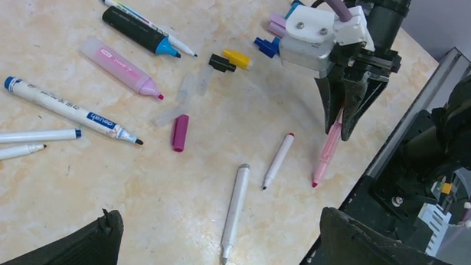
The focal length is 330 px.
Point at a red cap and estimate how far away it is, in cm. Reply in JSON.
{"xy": [181, 125], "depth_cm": 35.7}
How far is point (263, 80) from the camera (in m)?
0.433
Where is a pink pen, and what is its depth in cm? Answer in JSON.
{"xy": [334, 131], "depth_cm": 38.0}
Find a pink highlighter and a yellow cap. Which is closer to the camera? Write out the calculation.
Pink highlighter: pixel (102, 54), depth ~ 35.4 cm
Yellow cap: pixel (237, 58), depth ~ 41.8 cm
Comparison: 35.4 < 41.8
Closer: pink highlighter
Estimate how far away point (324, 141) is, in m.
0.428
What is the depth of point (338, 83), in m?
0.338
